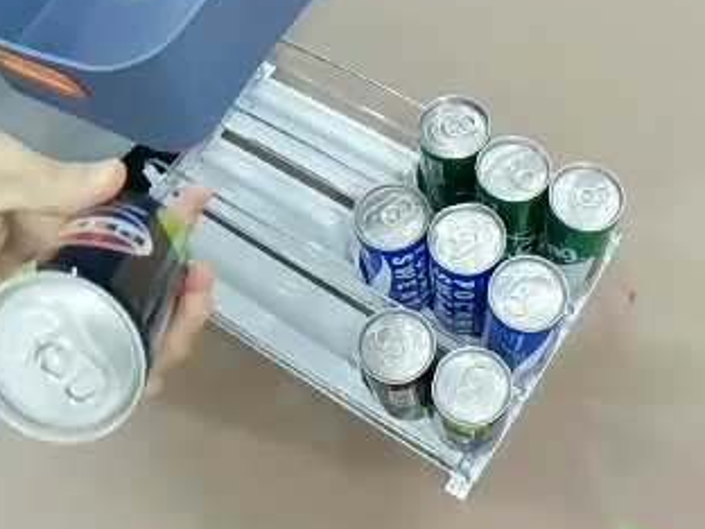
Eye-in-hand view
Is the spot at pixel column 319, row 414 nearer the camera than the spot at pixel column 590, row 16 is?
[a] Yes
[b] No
a
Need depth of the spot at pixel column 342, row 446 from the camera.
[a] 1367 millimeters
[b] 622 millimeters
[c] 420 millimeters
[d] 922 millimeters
b
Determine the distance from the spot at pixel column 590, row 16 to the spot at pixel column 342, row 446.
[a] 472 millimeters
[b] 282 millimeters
a
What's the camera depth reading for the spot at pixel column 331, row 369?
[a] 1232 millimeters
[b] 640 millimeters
b
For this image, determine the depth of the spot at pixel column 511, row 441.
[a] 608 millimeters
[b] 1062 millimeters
a
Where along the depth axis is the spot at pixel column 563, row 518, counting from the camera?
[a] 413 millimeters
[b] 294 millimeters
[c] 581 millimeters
c
